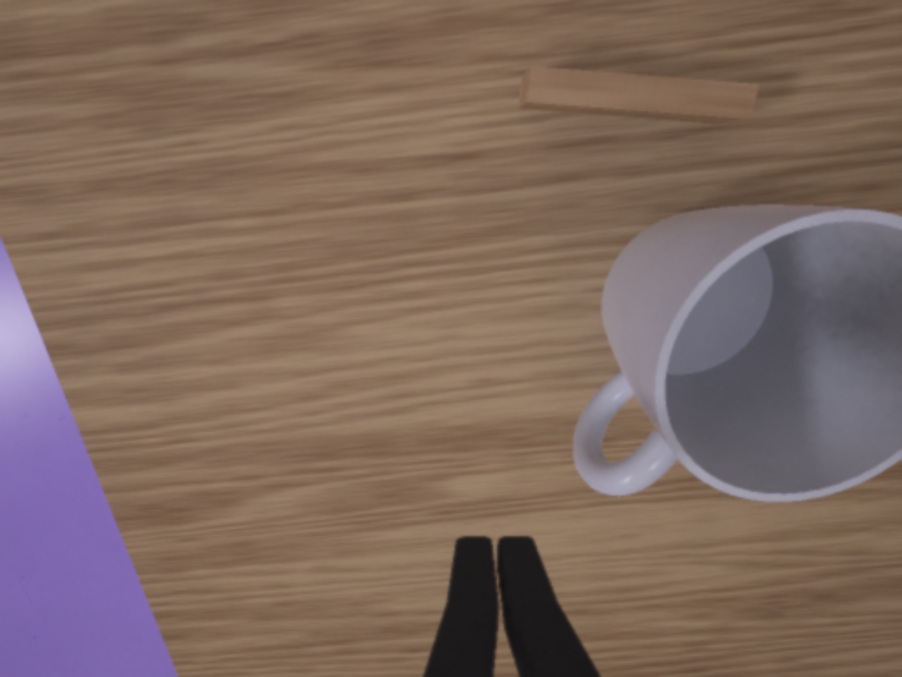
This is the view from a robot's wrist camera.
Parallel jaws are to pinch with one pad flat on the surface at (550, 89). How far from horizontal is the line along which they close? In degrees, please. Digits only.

90

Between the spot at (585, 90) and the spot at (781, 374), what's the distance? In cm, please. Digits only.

11.8

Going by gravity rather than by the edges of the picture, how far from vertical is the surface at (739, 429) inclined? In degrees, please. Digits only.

5

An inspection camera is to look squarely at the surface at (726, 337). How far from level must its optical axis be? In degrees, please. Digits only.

90

